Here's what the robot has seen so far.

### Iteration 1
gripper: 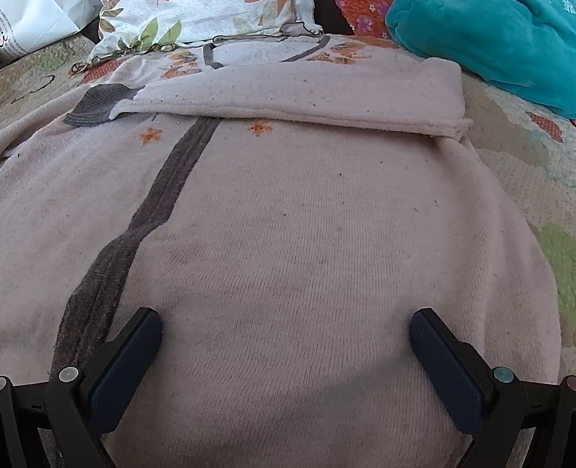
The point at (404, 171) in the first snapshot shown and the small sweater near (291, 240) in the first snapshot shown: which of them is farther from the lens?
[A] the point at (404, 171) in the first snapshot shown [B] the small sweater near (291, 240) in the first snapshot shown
[A]
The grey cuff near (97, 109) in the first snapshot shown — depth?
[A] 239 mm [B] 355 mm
[A]

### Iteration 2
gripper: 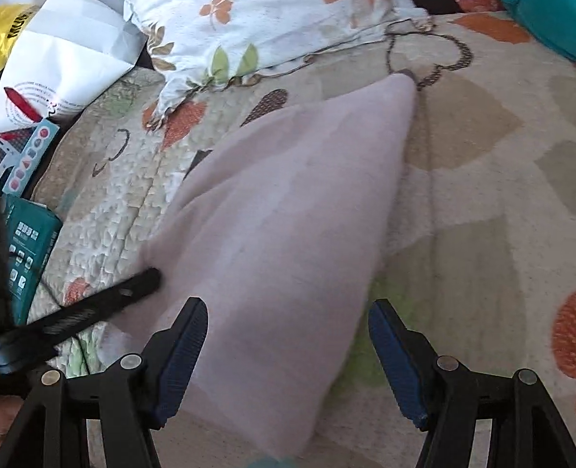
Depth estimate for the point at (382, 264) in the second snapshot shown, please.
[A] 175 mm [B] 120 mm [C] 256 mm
[A]
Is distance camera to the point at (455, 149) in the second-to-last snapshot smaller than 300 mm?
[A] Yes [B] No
[A]

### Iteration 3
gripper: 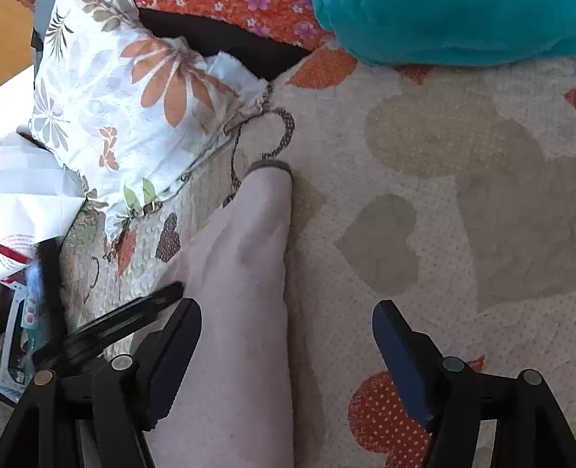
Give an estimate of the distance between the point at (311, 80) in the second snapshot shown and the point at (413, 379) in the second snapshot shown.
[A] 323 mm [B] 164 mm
[A]
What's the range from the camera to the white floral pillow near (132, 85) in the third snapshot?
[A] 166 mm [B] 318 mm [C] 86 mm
[B]
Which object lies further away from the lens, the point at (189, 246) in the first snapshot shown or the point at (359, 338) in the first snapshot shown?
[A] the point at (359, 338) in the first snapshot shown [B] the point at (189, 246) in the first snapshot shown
[B]
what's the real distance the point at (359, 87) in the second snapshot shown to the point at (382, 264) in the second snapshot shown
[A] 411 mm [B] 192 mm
[B]
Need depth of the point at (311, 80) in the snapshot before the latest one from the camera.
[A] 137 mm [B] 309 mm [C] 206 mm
[B]
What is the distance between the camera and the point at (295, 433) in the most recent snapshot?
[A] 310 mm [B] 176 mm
[B]
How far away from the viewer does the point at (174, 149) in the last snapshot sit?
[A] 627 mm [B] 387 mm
[B]
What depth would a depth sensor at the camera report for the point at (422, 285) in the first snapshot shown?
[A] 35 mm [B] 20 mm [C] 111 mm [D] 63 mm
[C]
